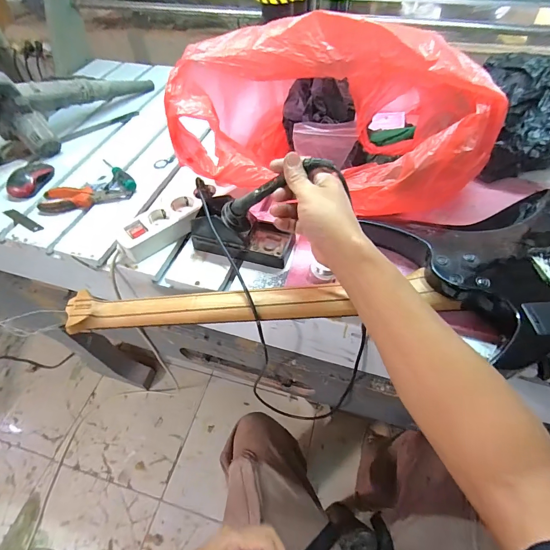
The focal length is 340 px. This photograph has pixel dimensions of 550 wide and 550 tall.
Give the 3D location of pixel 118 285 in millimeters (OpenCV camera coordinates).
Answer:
(-256, 17, 547)

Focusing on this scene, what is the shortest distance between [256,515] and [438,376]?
1.416 ft

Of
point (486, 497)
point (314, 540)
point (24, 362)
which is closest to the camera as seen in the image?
point (486, 497)

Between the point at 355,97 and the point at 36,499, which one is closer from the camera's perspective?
the point at 355,97

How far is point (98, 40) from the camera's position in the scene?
3.852ft

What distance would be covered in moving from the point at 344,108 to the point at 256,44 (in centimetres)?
19.5

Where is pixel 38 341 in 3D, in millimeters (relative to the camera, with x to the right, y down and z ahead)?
(-916, 257, 1298)

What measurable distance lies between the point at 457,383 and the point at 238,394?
102.0 cm

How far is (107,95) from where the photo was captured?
2.536ft

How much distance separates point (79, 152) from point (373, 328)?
0.72 metres

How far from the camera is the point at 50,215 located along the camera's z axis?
60.0 centimetres

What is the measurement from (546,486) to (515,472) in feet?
0.06

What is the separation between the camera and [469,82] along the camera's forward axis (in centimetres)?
41.4

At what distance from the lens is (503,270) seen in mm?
417

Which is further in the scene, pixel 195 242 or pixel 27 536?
pixel 27 536

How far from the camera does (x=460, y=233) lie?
0.45 metres

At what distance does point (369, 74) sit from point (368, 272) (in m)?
0.31

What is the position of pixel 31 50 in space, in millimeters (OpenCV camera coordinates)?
(-862, -795, 1181)

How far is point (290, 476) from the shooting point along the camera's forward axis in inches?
24.28

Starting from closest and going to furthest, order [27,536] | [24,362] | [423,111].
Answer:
[423,111]
[27,536]
[24,362]

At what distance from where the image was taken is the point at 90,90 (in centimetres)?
74.1

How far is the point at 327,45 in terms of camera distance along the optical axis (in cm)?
43.8

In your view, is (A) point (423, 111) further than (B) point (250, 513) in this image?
No
